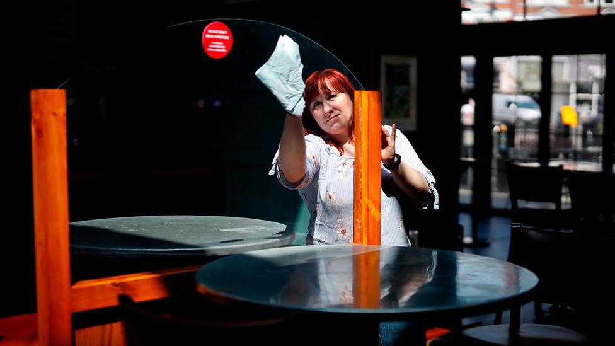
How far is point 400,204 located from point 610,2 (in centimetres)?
631

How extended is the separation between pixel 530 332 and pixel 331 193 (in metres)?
0.79

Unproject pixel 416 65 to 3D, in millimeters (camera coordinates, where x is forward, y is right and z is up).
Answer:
(5477, 830, 818)

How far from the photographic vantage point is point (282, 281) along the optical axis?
1785 millimetres

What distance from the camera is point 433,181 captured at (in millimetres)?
2555

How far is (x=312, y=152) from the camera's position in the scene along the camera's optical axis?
2486 mm

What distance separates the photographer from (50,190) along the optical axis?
1.96 meters

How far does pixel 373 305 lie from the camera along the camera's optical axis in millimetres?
1568

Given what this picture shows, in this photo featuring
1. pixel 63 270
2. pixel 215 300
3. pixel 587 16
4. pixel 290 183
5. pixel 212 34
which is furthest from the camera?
pixel 587 16

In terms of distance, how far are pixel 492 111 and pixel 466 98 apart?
1.51ft

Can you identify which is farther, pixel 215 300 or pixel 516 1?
pixel 516 1

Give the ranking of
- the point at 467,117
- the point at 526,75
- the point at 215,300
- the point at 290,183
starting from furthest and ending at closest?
1. the point at 467,117
2. the point at 526,75
3. the point at 290,183
4. the point at 215,300

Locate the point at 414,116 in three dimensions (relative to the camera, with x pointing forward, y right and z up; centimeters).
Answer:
(552, 82, 43)

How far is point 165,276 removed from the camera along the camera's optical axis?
2.22 meters

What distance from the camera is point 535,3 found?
27.3 ft

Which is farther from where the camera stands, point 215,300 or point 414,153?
point 414,153

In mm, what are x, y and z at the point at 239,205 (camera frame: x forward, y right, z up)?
(3945, -371, -176)

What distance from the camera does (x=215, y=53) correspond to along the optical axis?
3012mm

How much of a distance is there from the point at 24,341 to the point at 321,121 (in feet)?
4.83

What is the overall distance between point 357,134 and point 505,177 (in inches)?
306

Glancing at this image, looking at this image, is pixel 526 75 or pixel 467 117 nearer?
pixel 526 75

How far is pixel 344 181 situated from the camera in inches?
99.6

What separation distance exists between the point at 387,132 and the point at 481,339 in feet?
2.61
